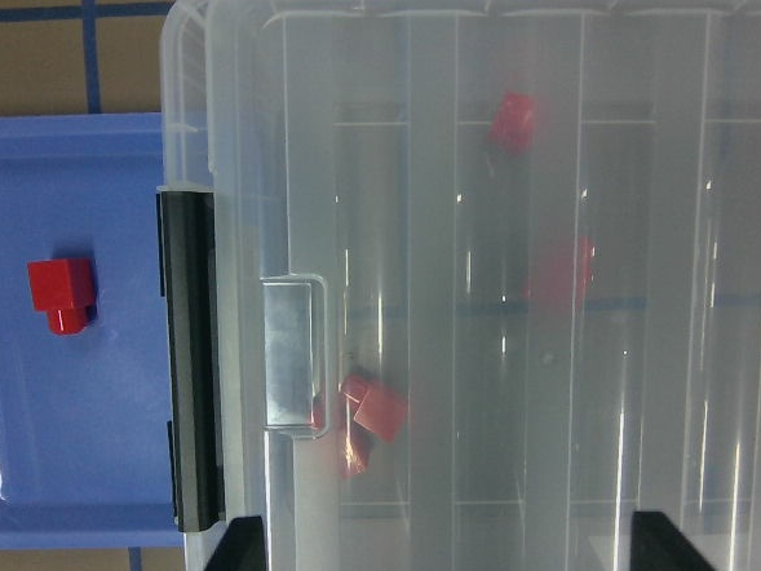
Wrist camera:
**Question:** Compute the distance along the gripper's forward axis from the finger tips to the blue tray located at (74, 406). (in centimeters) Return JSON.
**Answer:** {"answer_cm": 31.9}

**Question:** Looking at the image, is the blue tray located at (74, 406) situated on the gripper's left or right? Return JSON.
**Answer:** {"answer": "left"}

